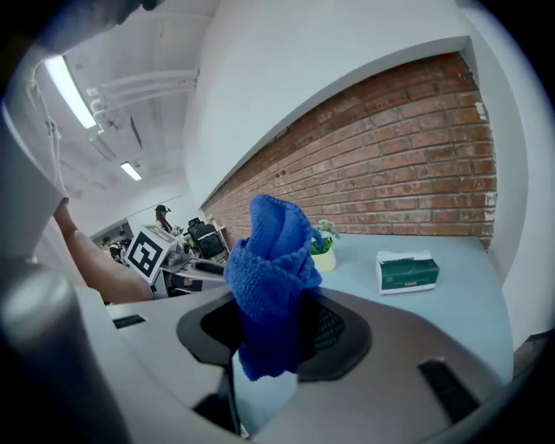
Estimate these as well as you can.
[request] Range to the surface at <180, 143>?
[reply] Roughly 2.542 metres
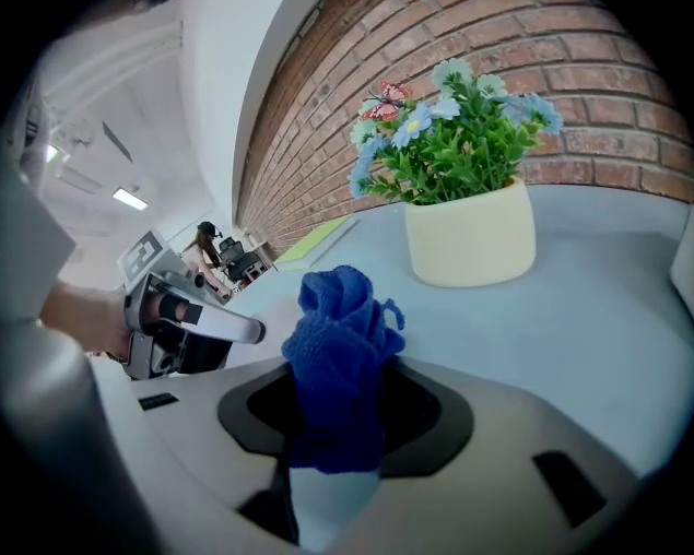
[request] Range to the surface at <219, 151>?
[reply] Roughly 0.902 metres
